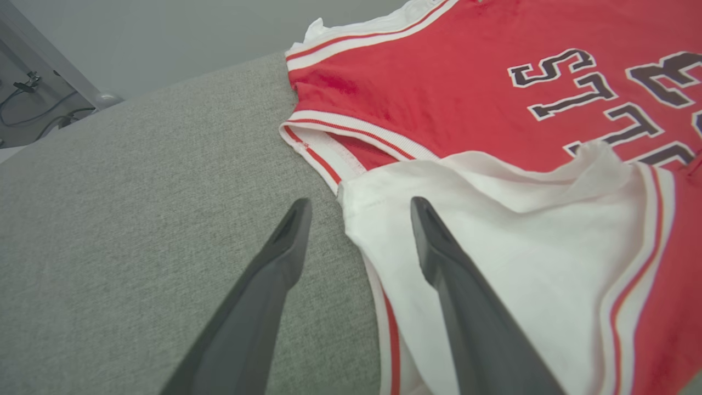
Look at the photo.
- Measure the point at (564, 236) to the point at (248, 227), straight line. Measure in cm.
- 15 cm
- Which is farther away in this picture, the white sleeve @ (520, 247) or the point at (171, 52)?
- the point at (171, 52)
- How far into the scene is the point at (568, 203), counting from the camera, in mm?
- 122 mm
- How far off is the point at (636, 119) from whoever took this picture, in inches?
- 6 in
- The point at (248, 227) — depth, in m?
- 0.14 m
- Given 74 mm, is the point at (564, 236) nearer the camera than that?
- no
